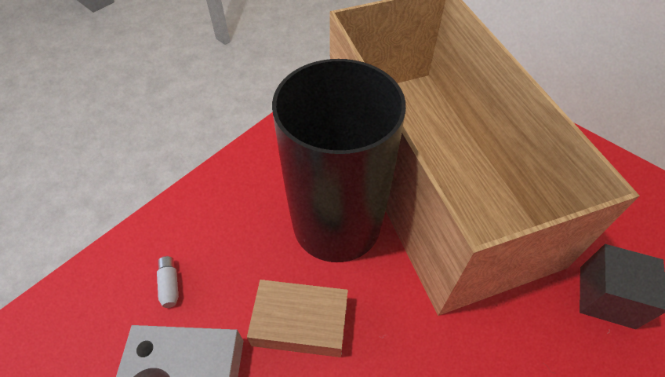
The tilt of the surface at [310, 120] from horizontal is 90 degrees.
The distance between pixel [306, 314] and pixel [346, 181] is 131 mm.
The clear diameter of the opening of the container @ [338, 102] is 91 mm.
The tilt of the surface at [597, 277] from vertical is 0 degrees.
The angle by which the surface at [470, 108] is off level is 90 degrees.
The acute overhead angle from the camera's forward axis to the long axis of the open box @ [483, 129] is 20 degrees.
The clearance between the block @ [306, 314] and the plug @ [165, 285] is 75 mm.
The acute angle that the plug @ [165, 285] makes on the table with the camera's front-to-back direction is 16 degrees.
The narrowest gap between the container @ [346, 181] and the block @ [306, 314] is 36 mm.
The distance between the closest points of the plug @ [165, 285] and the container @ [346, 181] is 117 mm.
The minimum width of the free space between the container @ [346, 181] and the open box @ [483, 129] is 5 mm.
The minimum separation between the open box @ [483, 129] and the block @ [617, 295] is 12 mm.
